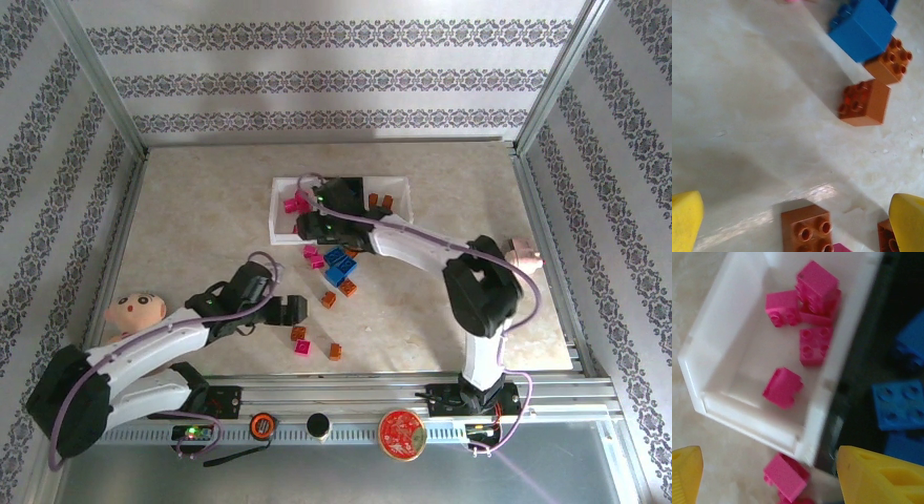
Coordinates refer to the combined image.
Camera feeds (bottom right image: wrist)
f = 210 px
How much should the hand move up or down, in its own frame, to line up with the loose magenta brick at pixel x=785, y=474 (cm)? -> Nudge it 7.0 centimetres down.
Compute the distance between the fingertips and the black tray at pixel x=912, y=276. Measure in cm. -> About 17.6 centimetres from the black tray at pixel x=912, y=276.
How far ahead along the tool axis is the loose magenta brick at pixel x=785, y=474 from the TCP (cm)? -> About 4.8 centimetres.
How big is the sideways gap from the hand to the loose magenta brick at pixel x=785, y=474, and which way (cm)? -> Probably 1.3 centimetres to the right.
